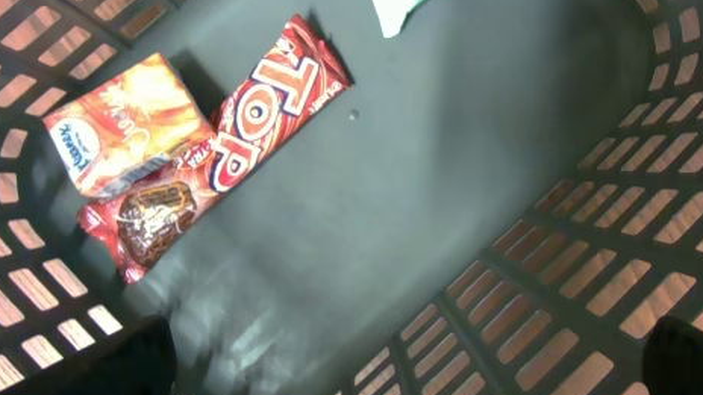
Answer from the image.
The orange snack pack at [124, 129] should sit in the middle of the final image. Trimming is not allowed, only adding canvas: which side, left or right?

left

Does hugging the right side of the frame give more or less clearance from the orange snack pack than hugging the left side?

more

